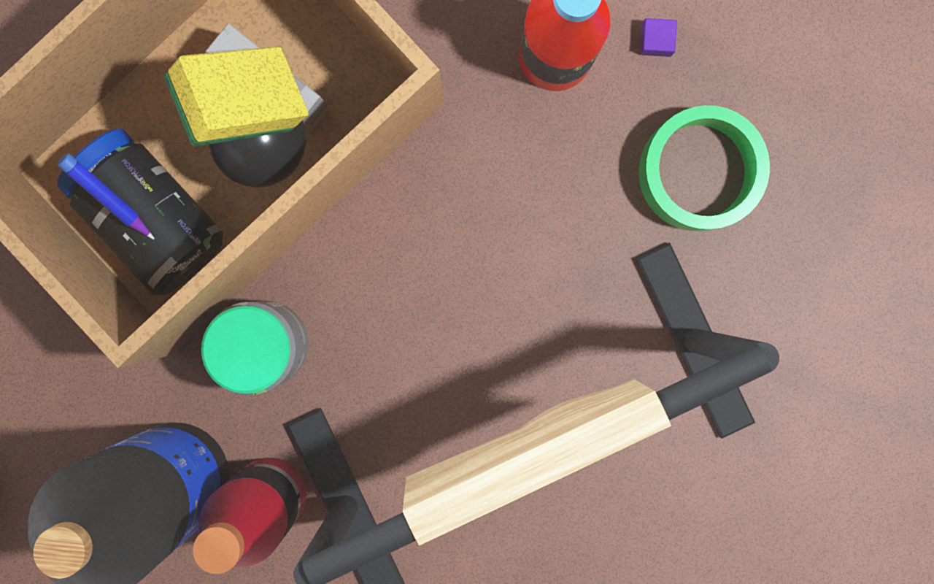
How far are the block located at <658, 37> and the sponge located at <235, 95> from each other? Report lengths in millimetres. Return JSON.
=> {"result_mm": 350}
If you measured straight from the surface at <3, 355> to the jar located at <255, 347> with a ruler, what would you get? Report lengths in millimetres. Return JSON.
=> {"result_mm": 246}
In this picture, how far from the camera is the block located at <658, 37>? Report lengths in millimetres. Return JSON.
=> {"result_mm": 1073}
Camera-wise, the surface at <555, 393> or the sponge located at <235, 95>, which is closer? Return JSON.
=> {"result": "sponge located at <235, 95>"}
